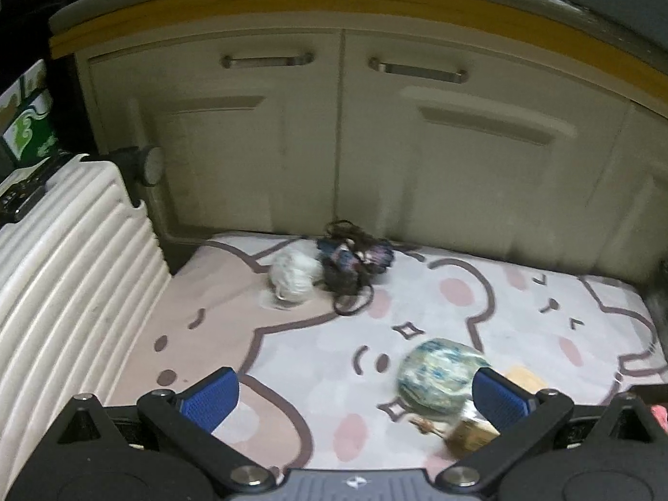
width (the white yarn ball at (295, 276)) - 6.0 centimetres
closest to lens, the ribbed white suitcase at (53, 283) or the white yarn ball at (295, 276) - The ribbed white suitcase
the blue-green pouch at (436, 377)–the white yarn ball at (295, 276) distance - 19.3 centimetres
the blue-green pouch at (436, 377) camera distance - 33.5 centimetres
